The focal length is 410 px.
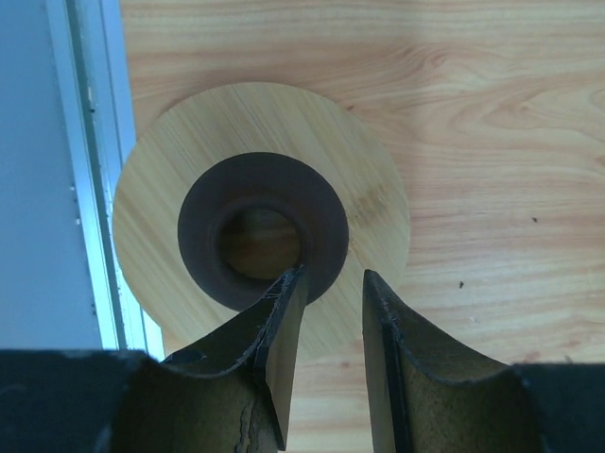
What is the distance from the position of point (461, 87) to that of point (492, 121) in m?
0.019

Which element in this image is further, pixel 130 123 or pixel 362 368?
pixel 362 368

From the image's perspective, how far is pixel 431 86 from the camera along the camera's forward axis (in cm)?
16.4

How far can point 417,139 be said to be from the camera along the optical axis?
16.9cm

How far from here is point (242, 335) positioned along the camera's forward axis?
0.287ft

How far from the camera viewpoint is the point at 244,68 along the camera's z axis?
165mm

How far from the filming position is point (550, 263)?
180mm

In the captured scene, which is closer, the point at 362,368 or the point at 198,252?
the point at 198,252

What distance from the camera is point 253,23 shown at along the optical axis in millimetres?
161

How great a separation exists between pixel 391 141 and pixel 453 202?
0.126 feet

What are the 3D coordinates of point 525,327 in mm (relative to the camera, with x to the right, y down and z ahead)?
(108, 49, 189)

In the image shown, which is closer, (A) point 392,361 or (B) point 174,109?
(A) point 392,361

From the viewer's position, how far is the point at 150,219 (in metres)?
0.171

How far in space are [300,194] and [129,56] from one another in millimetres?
86

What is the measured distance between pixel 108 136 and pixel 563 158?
193 mm

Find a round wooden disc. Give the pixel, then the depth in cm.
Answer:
(361,170), 16.7 cm

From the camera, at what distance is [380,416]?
0.300ft

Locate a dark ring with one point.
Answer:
(210,203)

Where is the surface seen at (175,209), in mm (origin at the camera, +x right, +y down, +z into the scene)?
(-52, -7, 171)
